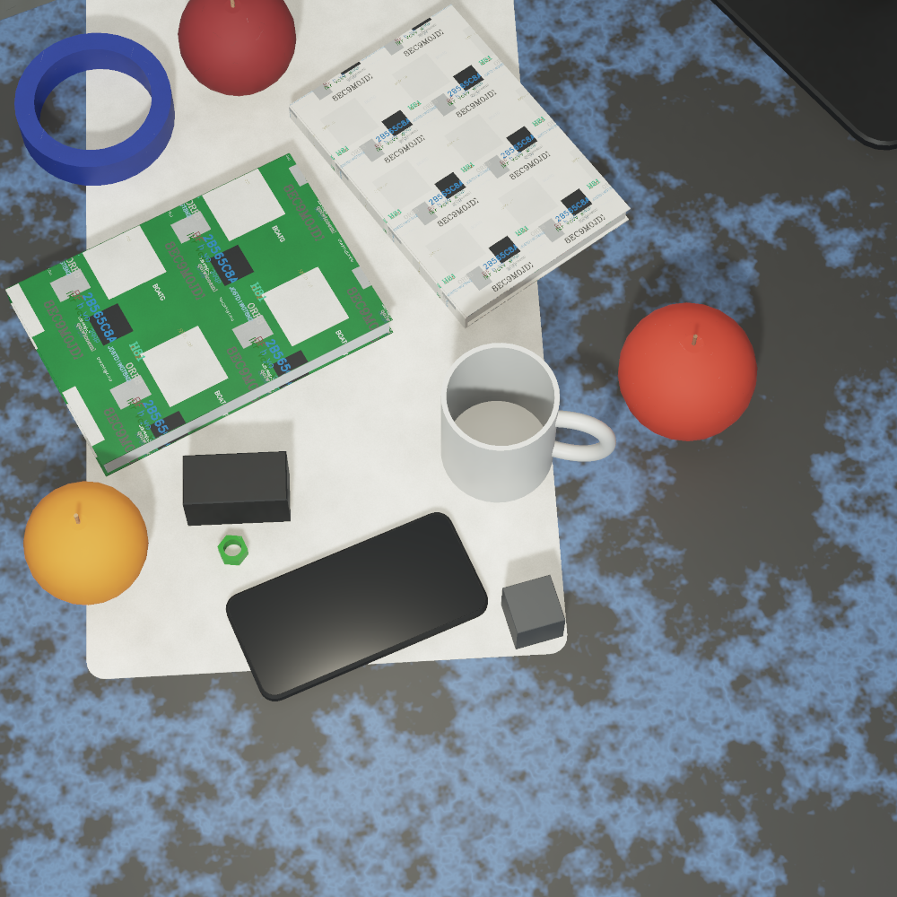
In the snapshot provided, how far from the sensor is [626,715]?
1409 millimetres

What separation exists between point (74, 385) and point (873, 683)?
1.695 feet

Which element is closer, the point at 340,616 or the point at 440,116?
the point at 340,616

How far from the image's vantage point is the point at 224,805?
54.58 inches

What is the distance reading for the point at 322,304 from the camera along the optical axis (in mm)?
1495

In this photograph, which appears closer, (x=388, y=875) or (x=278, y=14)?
(x=388, y=875)

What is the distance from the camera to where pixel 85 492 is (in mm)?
1396

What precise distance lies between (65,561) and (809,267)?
50.8 centimetres

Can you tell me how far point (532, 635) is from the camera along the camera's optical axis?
55.46 inches

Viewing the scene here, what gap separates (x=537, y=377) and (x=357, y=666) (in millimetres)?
203

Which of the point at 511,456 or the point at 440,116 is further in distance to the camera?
the point at 440,116

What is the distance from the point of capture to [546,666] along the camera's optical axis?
4.662 feet

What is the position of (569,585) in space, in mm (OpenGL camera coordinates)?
(73, -82, -1441)

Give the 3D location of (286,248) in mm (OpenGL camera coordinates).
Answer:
(-102, 126, -1510)

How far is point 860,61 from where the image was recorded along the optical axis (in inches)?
62.15

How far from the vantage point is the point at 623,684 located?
1417mm

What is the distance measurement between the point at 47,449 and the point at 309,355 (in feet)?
0.562
